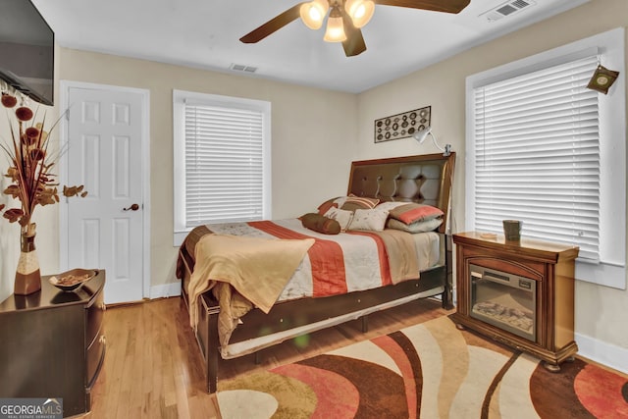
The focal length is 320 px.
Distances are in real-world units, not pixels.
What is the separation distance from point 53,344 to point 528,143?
3495 millimetres

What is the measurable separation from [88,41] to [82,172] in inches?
48.1

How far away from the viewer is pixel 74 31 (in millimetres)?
2775

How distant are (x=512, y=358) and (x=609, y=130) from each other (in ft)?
5.62

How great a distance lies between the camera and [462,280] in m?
2.68

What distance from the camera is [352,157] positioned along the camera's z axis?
186 inches

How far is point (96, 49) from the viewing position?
3139mm

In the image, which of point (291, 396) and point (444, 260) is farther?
point (444, 260)

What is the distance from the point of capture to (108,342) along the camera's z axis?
2.53 metres

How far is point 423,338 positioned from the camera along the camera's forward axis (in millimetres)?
2553

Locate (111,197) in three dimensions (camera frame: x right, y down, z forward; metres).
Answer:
(-2.09, -0.12, 3.29)

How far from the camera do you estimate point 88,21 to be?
8.55 feet

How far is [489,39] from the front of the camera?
294 cm

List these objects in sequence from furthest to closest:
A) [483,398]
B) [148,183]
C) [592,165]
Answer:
[148,183]
[592,165]
[483,398]

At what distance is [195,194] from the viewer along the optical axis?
3.73 m

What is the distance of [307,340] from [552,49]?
298 centimetres

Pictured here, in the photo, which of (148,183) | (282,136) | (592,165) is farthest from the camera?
(282,136)

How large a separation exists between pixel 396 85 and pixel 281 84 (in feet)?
4.85

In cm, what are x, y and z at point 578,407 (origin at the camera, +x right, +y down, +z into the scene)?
(145, 108, 175)

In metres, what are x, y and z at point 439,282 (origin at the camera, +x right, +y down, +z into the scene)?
(1.20, 0.70, 3.08)

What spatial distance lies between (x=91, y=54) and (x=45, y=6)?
2.73 ft

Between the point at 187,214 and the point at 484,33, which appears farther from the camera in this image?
the point at 187,214
